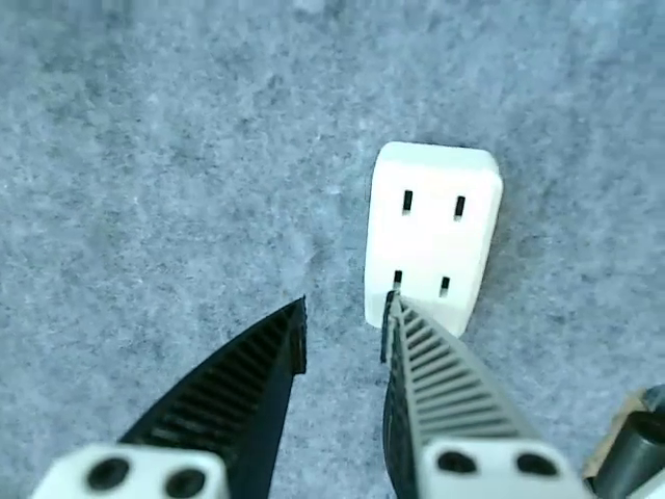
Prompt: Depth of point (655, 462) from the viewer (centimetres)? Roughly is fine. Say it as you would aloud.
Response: sixteen centimetres

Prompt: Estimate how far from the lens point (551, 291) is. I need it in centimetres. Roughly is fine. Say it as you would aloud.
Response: fourteen centimetres

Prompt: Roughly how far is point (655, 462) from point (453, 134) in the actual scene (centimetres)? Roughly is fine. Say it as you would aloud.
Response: thirteen centimetres

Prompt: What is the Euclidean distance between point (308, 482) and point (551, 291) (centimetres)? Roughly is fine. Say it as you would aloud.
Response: twelve centimetres

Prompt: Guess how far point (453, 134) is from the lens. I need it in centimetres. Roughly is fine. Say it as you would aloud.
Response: thirteen centimetres

